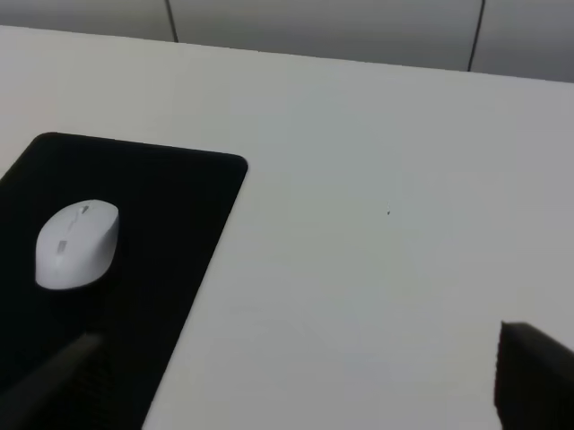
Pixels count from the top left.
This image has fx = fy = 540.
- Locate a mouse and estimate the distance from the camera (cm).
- (76, 245), 44.3 cm
